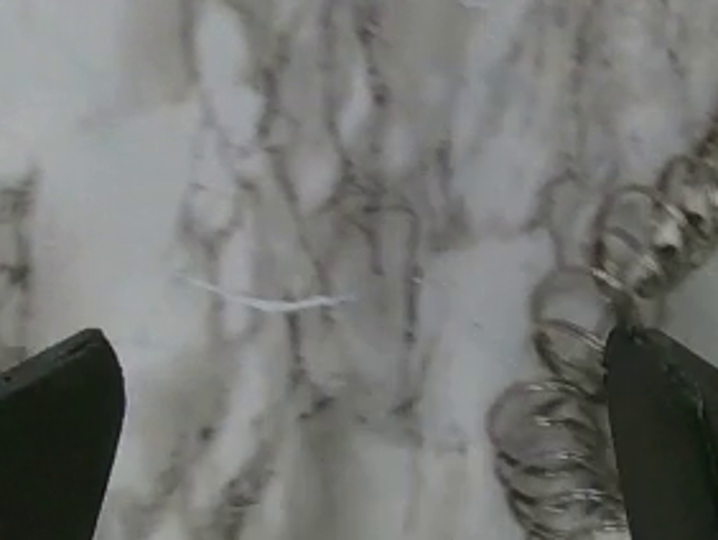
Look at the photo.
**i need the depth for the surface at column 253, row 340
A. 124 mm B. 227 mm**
B.

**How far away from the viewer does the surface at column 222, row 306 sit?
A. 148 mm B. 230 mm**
B.

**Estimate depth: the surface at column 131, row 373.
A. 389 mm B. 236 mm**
B.

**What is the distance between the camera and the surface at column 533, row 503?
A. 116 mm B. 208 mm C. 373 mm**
B.

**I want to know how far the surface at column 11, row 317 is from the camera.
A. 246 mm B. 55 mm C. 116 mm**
A.

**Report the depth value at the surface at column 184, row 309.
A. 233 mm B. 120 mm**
A.

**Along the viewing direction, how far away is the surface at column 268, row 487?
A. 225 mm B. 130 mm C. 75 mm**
A.

